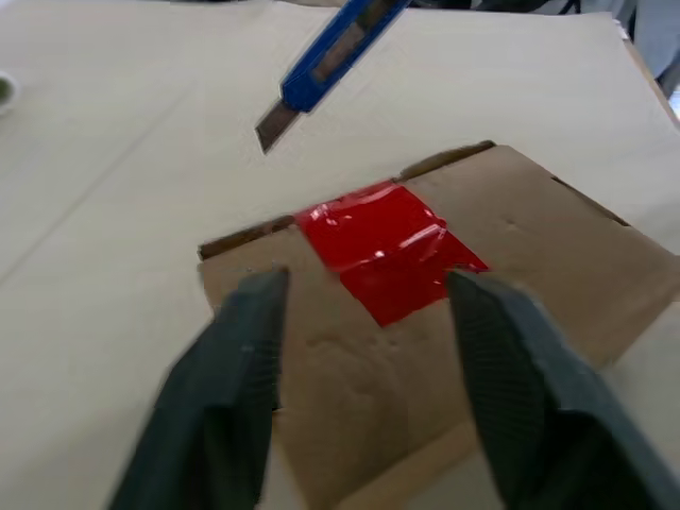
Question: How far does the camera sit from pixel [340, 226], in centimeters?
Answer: The camera is 14.0 centimeters from pixel [340, 226].

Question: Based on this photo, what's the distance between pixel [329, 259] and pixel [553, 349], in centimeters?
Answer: Approximately 7.6 centimeters.

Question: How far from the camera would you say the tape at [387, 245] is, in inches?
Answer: Maybe 5.3 inches.

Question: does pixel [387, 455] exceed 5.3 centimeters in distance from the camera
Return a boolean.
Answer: true

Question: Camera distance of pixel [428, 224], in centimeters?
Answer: Close to 14.1 centimeters.

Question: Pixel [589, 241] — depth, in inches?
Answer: 5.4 inches from the camera.

